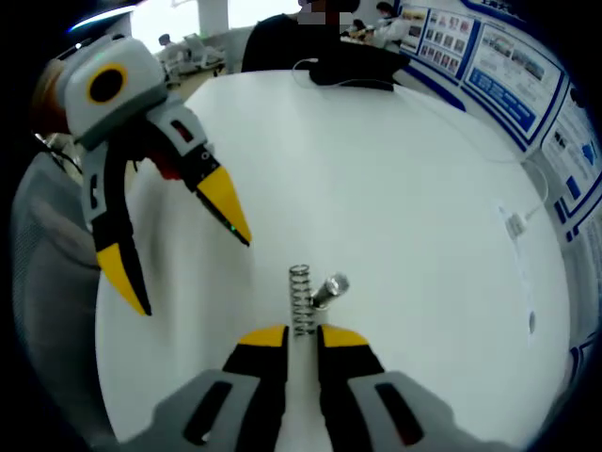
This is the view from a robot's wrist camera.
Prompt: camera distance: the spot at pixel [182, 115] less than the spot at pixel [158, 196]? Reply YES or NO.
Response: YES.

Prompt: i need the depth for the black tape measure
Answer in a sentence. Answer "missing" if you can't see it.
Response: missing

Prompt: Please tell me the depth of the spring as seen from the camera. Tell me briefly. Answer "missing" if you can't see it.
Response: 5.5 inches.

